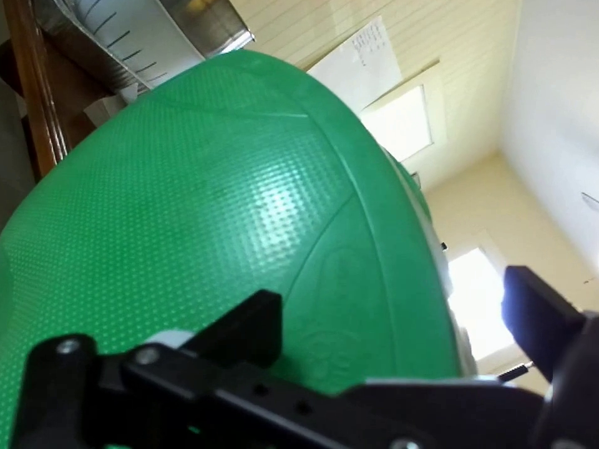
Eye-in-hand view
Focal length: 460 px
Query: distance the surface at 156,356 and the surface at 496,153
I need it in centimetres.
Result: 477.6
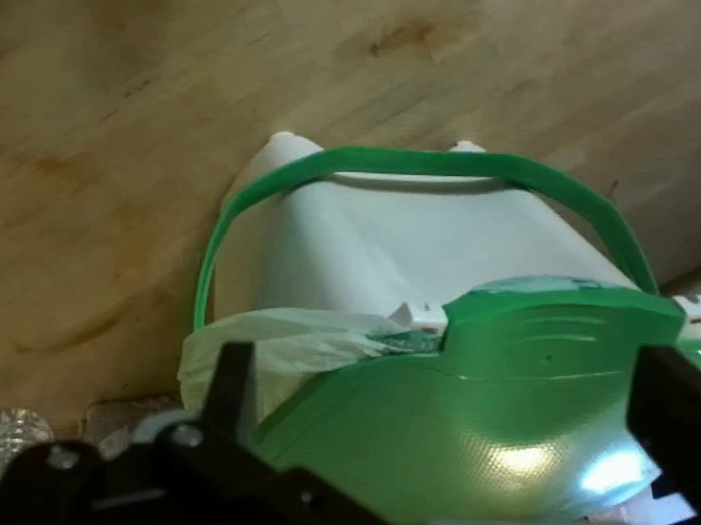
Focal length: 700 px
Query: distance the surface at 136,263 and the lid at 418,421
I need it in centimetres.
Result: 27.7
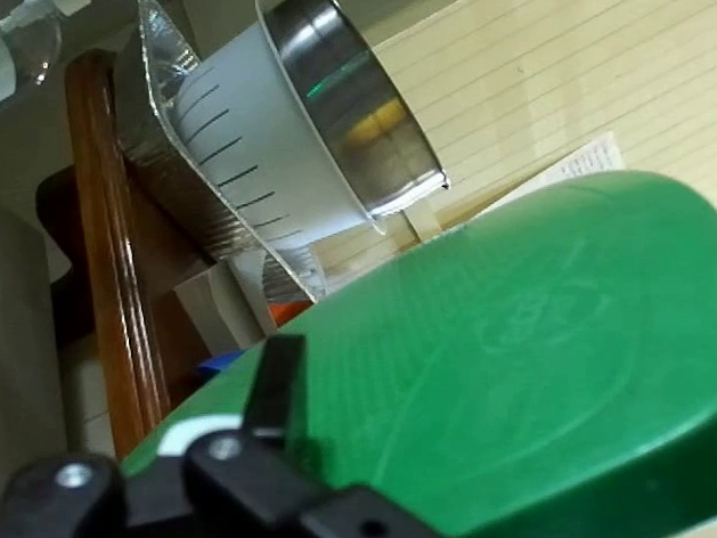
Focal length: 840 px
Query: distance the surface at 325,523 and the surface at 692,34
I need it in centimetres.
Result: 249.8
